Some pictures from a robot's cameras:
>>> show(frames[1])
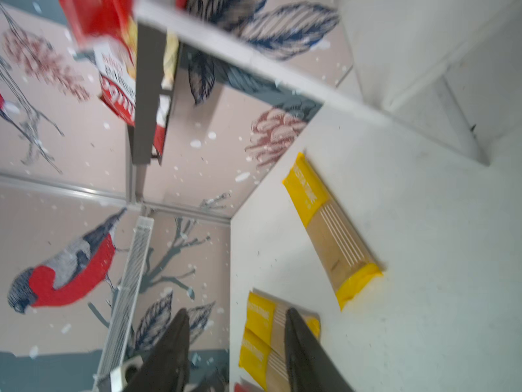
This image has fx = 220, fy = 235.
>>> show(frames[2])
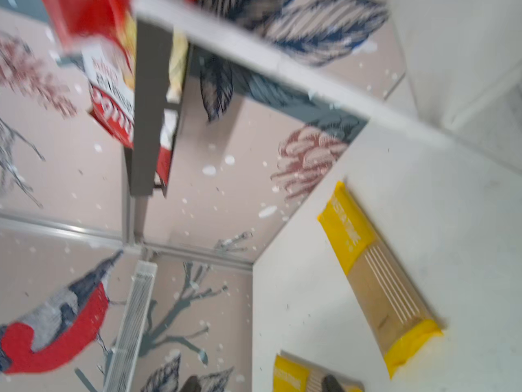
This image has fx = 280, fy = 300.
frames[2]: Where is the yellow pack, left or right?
right
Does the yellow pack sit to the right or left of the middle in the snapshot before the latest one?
right
